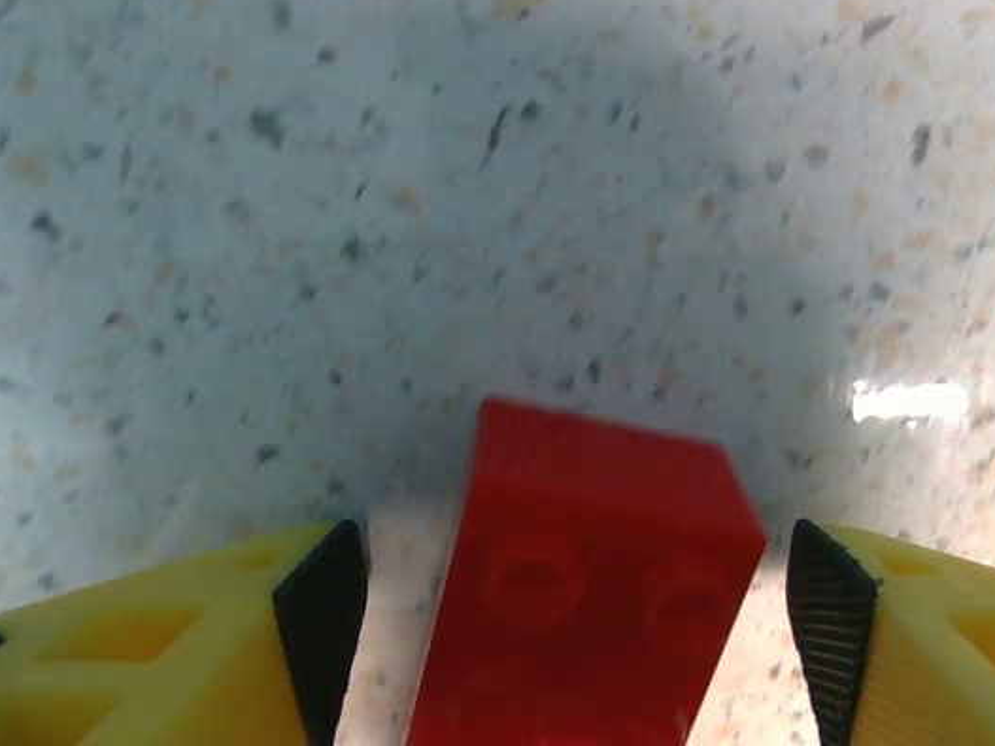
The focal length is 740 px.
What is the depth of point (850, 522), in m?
0.098
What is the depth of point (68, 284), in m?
0.083
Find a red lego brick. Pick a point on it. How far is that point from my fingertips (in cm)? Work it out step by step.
Where the fingertips would meet: pixel (576, 561), depth ≈ 9.3 cm
Red lego brick: pixel (595, 501), depth ≈ 7.4 cm
Forward = object depth - fingertip depth = 7.4 - 9.3 = -1.9 cm
Right of the fingertips ≈ 0.2 cm
Down from the fingertips ≈ -1.3 cm
Distance = √(forward² + right² + down²) = √((-1.9)² + 0.2² + (-1.3)²) = 2.3 cm
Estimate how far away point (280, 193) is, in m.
0.081
